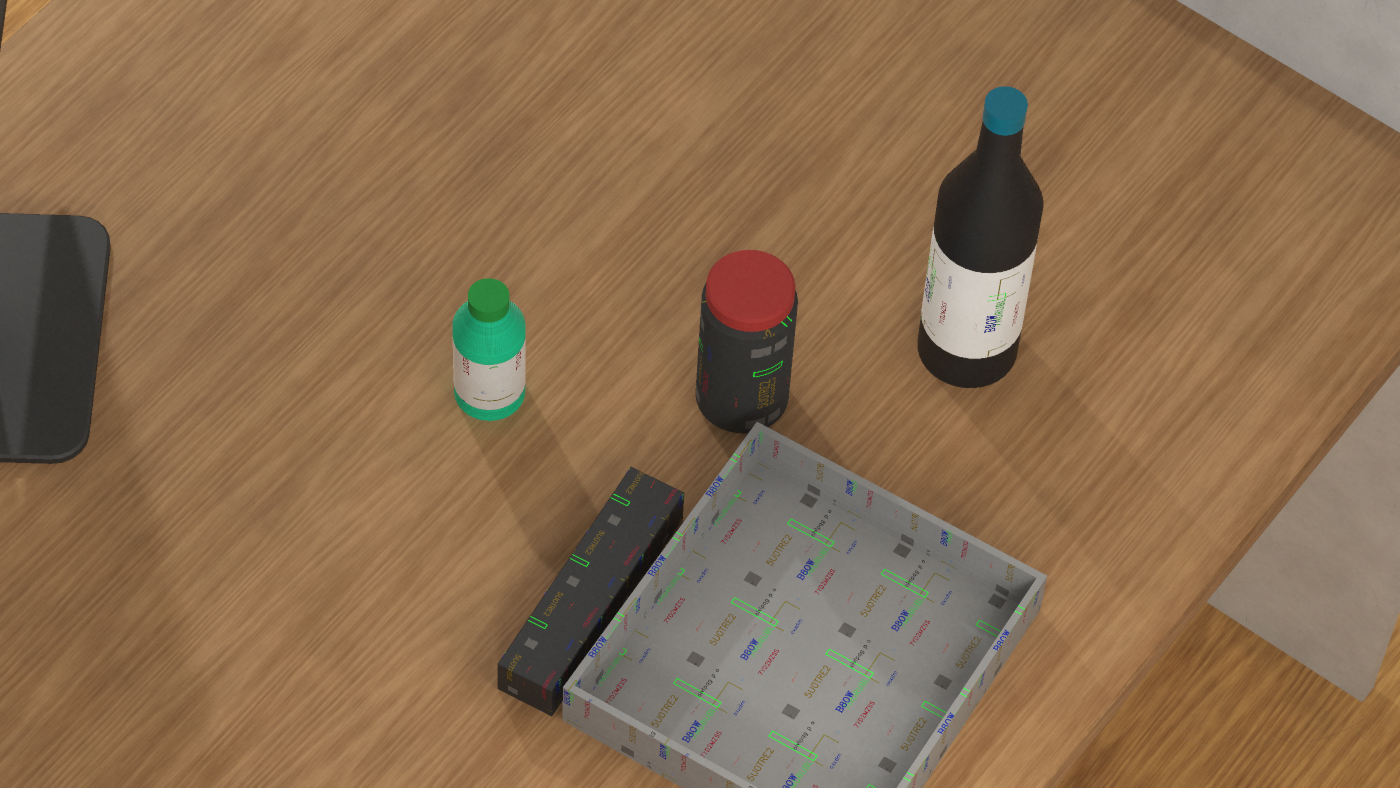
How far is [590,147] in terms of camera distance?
322.9 centimetres

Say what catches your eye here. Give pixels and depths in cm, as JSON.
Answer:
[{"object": "jar", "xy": [746, 341], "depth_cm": 298.0}]

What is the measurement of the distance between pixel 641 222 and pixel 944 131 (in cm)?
25.4

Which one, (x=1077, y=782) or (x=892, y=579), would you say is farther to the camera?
(x=1077, y=782)

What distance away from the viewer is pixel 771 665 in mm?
2977

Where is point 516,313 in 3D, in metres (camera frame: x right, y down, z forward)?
(-0.133, -0.058, 3.021)

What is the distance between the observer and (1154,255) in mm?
3191

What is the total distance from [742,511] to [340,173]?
1.413 ft

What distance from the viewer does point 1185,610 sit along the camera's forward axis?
301.8 centimetres

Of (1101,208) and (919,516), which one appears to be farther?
(1101,208)

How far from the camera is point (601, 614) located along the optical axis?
2955 mm

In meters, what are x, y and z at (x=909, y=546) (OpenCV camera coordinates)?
(0.153, 0.111, 3.036)

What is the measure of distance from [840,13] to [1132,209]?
0.952 feet

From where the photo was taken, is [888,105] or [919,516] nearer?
[919,516]

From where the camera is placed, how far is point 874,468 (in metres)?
3.076

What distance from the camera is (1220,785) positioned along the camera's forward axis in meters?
3.825

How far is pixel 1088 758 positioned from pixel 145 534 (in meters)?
1.138

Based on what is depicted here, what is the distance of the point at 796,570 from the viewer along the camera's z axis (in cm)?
302.1
